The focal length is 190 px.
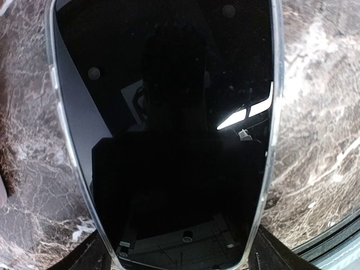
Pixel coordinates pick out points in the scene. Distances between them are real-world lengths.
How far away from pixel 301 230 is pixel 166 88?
0.397 ft

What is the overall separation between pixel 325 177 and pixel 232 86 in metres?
0.08

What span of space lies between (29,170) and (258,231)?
117 millimetres

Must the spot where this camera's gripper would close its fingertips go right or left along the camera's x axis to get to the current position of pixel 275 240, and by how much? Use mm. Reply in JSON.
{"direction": "right", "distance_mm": 40}

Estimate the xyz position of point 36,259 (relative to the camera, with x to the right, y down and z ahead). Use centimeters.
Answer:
(-11.9, 10.6, 11.2)

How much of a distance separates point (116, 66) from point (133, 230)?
70mm

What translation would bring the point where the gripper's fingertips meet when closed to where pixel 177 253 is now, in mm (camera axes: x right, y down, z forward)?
(-2, 2, -13)

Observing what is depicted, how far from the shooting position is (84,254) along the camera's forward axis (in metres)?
0.06

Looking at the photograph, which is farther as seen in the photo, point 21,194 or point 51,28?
point 21,194

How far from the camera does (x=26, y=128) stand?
70mm

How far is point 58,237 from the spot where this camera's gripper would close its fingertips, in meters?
0.08

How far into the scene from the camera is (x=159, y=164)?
7.4 cm

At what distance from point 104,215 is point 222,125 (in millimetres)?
65

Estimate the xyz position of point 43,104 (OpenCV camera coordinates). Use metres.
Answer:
(-0.055, -0.013, 0.067)

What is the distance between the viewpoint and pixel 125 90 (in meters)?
0.07

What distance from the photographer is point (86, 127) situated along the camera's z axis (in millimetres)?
71

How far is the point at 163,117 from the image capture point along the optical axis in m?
0.07

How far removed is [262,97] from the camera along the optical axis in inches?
2.63

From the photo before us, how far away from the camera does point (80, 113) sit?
2.70 inches

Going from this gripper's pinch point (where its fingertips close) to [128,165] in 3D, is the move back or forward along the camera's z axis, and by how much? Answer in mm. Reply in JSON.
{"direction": "back", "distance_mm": 18}

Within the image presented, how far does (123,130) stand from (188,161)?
0.03m

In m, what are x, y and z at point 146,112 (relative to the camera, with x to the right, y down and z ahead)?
(-0.010, -0.008, 0.068)

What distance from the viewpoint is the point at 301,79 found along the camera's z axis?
0.211 feet

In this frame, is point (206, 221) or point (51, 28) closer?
point (51, 28)
